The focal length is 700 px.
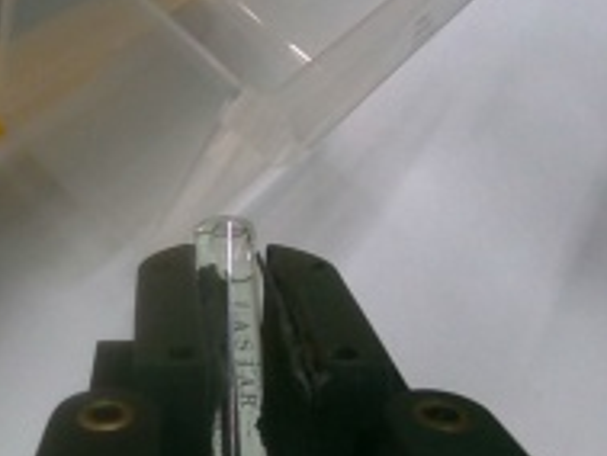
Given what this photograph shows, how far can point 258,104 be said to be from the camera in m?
0.134

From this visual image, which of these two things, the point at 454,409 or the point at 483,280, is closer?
the point at 454,409

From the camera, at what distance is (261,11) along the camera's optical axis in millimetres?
277

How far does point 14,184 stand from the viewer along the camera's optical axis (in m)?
0.217

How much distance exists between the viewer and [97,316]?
8.13 inches

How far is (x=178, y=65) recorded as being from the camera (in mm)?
138

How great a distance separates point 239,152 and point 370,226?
11.9 centimetres

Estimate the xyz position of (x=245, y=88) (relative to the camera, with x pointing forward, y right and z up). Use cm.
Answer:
(13.4, -1.1, 2.6)

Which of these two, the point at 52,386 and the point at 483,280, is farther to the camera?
the point at 483,280

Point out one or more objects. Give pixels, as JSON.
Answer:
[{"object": "small glass vial", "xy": [229, 345]}]

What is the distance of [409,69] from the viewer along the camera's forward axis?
1.083 feet

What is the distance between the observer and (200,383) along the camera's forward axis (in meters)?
0.075

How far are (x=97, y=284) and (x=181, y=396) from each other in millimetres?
147

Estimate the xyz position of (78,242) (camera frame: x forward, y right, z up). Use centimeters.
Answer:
(21.6, -7.2, -0.4)

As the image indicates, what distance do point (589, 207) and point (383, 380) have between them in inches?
10.93

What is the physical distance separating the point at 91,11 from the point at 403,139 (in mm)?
182

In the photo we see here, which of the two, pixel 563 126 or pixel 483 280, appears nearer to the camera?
pixel 483 280

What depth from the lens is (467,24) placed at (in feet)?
1.194
